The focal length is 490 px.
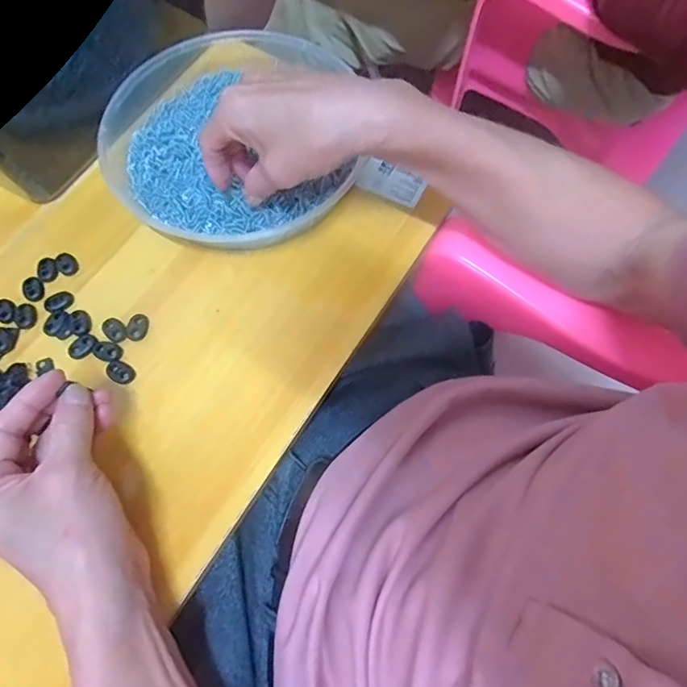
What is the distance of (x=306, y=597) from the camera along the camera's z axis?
28.1 centimetres

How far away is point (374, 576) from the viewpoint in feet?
0.893

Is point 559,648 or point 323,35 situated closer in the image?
point 559,648

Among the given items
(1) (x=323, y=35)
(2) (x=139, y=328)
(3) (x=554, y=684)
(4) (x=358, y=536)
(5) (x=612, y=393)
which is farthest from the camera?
(1) (x=323, y=35)

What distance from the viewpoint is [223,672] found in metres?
0.307

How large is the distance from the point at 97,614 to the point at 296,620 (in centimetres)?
10.7

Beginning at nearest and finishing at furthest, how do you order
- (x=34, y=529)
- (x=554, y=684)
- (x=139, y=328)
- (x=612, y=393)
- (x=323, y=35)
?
1. (x=554, y=684)
2. (x=34, y=529)
3. (x=612, y=393)
4. (x=139, y=328)
5. (x=323, y=35)

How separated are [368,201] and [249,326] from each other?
0.151 metres

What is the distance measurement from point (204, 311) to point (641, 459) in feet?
1.021

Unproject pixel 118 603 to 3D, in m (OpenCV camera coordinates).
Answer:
(-0.119, 0.137, 0.256)

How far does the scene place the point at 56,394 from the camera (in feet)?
0.985

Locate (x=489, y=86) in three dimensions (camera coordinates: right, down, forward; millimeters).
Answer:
(224, -393, 743)

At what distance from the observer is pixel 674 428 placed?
0.746ft

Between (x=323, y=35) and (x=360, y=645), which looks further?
(x=323, y=35)

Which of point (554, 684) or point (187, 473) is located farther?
point (187, 473)

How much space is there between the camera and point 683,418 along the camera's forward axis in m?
0.226

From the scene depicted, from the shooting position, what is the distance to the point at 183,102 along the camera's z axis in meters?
0.461

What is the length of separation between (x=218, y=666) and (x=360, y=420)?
7.22 inches

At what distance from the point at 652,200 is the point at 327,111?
22.8cm

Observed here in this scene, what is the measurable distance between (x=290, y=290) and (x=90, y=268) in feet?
0.552

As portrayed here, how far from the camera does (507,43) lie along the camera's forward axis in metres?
0.666

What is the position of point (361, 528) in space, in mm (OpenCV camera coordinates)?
(11, 110, 289)

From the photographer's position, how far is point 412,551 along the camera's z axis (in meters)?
0.269
